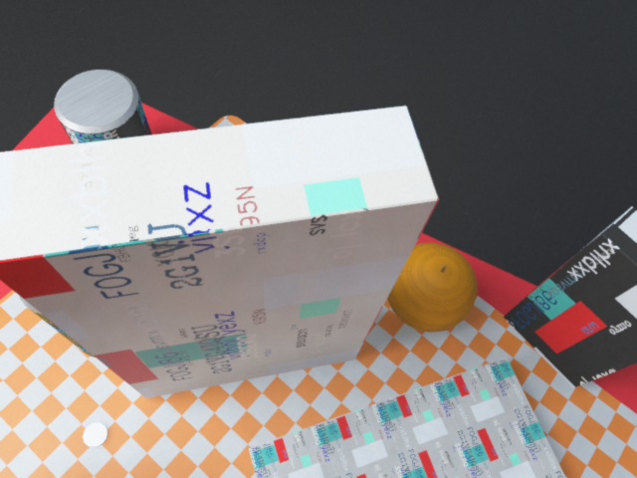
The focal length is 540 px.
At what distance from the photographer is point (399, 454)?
0.45m

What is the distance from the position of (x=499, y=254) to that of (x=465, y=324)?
3.258ft

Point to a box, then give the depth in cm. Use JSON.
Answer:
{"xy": [217, 243], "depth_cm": 23.7}

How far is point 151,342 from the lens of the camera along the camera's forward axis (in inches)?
13.44

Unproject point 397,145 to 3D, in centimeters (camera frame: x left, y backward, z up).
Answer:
(-3.7, -25.3, 4.4)

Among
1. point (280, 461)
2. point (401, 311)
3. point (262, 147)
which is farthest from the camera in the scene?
point (401, 311)

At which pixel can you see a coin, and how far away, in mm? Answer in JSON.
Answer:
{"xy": [96, 434], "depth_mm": 462}

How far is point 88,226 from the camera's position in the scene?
0.733 feet

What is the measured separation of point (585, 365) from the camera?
1.554 ft

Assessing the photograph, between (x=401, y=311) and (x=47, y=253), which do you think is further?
(x=401, y=311)

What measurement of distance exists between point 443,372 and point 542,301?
0.11 m

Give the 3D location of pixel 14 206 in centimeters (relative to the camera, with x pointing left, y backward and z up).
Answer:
(12.7, -22.5, 1.4)

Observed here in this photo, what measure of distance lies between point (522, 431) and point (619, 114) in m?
1.58

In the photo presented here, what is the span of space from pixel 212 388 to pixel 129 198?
29.9 centimetres

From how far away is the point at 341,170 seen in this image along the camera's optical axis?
24.4 cm

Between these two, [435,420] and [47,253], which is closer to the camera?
[47,253]

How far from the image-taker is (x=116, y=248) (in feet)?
0.73

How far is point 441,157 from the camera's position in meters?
1.59

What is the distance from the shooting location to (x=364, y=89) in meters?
1.69
